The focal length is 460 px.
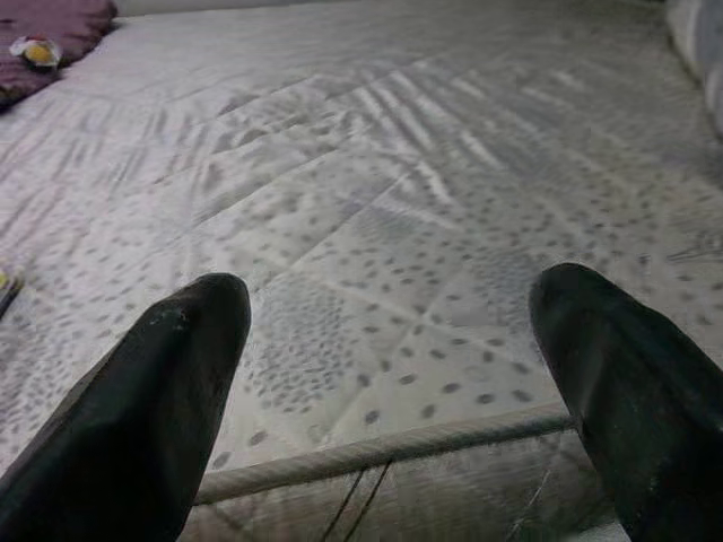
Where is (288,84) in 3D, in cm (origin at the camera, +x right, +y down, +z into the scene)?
(-10.7, -26.6, 64.6)

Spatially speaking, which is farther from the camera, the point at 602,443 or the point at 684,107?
the point at 684,107

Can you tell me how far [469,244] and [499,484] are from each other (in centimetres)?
16.4

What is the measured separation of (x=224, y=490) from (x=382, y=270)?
0.161 meters

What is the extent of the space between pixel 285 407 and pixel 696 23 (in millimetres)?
735

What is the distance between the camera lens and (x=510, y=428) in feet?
0.698

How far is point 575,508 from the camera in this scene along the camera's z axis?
217 millimetres

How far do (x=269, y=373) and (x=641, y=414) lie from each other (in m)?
0.200

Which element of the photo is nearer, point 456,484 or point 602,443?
point 602,443

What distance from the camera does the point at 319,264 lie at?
0.313 meters

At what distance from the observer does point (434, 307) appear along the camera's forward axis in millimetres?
275

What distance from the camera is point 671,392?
6.1 cm

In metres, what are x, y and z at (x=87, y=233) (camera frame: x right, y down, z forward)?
(-0.220, -0.031, 0.364)

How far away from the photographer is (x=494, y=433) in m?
0.212

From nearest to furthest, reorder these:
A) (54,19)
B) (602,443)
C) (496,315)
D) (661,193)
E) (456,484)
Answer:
1. (602,443)
2. (456,484)
3. (496,315)
4. (661,193)
5. (54,19)

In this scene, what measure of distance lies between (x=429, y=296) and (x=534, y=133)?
0.284m

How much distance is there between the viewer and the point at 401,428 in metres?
0.214

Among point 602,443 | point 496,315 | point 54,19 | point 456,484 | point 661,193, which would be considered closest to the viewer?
point 602,443

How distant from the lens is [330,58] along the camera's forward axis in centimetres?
74.9

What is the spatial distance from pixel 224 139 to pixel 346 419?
1.255ft

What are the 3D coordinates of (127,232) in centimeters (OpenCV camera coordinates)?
(-18.7, -3.2, 36.2)

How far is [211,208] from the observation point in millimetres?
383

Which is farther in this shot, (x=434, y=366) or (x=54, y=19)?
(x=54, y=19)
